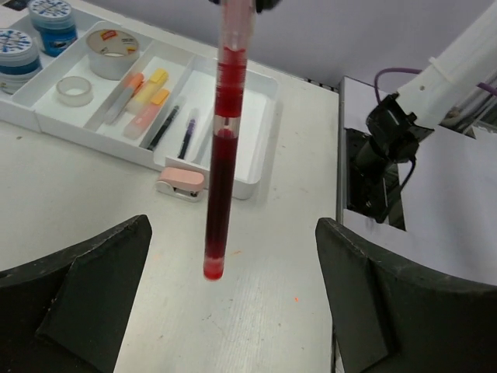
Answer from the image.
If I wanted my jaws lined up with the thin red pen @ (235, 35), how far would I slide sideways in mm? Format: JSON Count left as positive. -> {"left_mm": -3}
Depth reading at the thin red pen @ (235, 35) in mm? Format: JSON -> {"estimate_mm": 92}
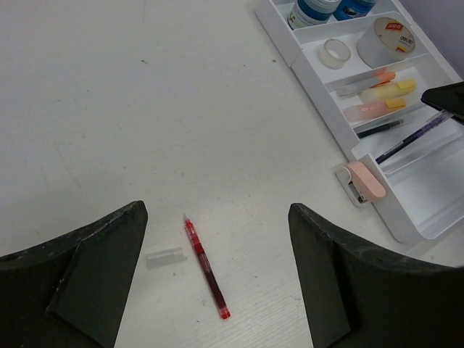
If I wanted my jaws lined up with the red pen @ (191, 230), how far would I slide sideways in mm? Format: JSON Use signs: + is left. -> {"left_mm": 36}
Depth reading at the red pen @ (191, 230) in mm? Format: JSON -> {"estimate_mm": 329}
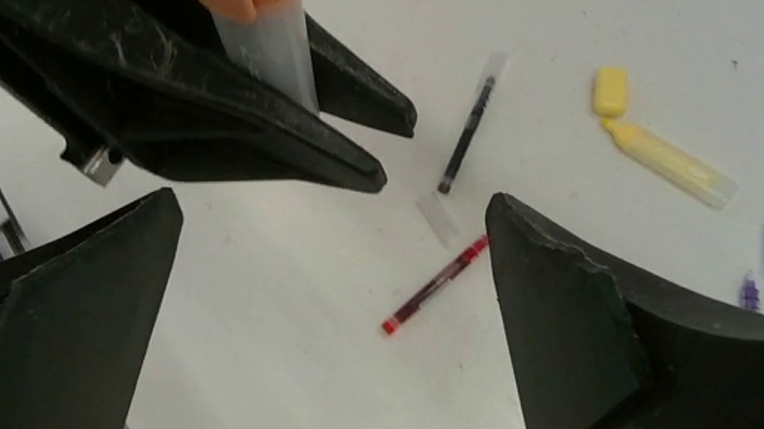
If I wanted my jaws lined up with the red pen @ (471, 252), how far would I slide sideways in mm? Format: JSON Count left as positive. -> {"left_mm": -89}
Depth reading at the yellow highlighter @ (661, 157) in mm? Format: JSON -> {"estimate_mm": 424}
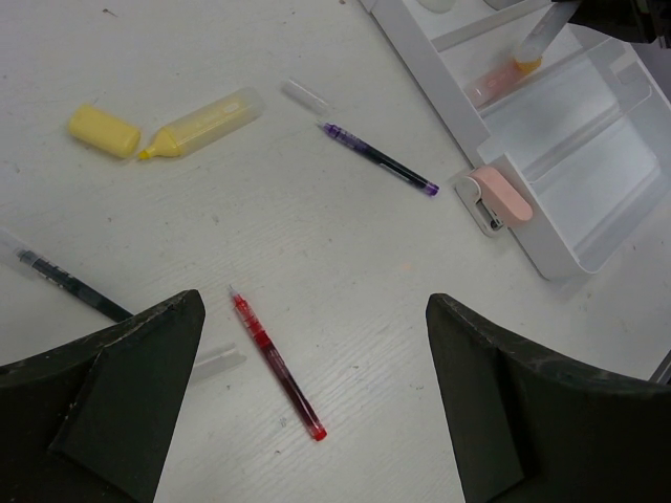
If I wanted my jaws lined up with the purple pen @ (331, 130), how far would I slide sideways in mm? Format: JSON Positive means left. -> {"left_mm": -7}
Depth reading at the yellow highlighter @ (232, 112) in mm? Format: JSON -> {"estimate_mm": 321}
